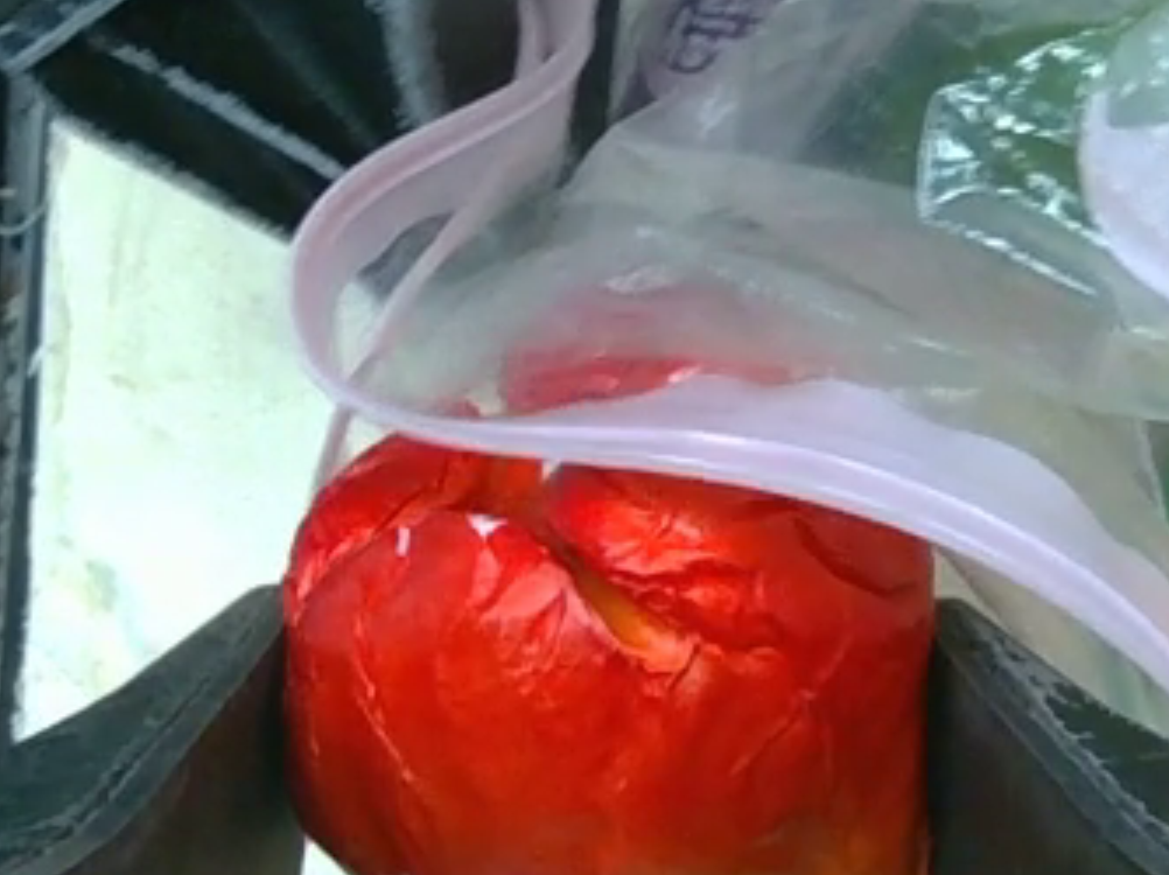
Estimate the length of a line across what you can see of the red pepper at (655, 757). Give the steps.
Real size: about 5.0 cm
Edge pixels: (288, 705), (922, 796)
Size in the image = sqrt((922 - 288)^2 + (796 - 705)^2) = 640 px
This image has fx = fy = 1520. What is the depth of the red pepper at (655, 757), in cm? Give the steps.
Depth = focal length * real size / size in the image = 1520 * 5.0 / 640 = 11.9 cm
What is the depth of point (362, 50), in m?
0.158
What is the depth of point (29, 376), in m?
0.272
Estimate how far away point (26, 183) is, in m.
0.276
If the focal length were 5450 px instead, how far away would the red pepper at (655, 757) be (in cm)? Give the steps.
Depth = focal length * real size / size in the image = 5450 * 5.0 / 640 = 42.6 cm
